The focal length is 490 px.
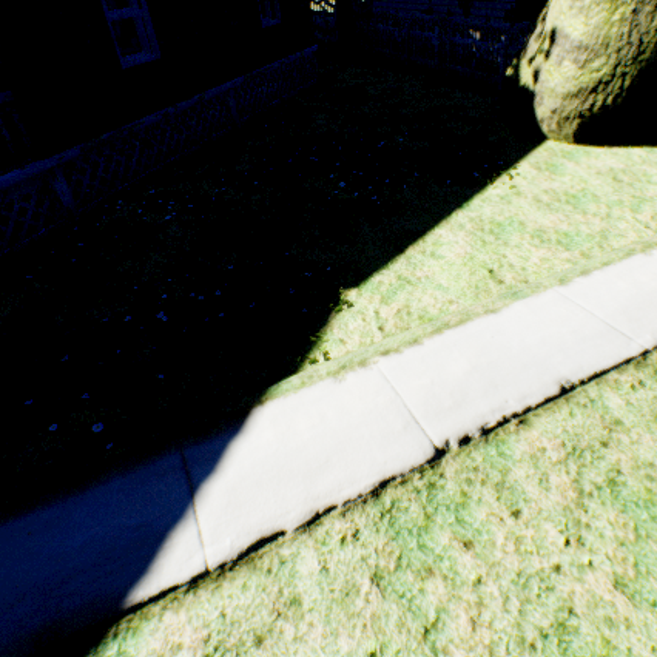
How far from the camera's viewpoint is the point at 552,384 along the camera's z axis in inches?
165

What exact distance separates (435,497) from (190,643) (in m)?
1.70

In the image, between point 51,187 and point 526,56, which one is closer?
point 51,187

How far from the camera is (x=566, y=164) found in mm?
7989

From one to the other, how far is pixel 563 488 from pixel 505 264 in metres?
3.08

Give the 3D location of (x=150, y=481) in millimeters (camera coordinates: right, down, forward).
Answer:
(-1316, 1121, 4029)

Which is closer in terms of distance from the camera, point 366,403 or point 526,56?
point 366,403

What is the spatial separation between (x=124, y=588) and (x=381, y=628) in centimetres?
163

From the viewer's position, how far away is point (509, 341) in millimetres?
4663

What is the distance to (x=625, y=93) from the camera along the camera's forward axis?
25.4 feet

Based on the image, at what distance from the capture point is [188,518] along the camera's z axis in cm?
374

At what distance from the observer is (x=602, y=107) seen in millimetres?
7976

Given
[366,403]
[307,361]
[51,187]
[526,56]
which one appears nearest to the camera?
[366,403]

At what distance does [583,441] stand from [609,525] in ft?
2.12

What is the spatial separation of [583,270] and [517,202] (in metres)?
2.11

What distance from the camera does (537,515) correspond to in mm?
3357

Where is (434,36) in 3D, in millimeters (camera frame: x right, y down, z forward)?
(3318, -9163, 14204)

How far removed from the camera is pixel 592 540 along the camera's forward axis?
3.18m

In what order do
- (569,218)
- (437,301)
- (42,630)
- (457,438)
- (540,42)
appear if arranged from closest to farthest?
1. (42,630)
2. (457,438)
3. (437,301)
4. (569,218)
5. (540,42)

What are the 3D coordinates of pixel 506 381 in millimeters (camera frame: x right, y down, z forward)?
(1571, 448, 4285)

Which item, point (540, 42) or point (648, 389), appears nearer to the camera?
point (648, 389)

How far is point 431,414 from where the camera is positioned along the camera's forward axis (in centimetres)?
414

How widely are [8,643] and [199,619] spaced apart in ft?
3.64
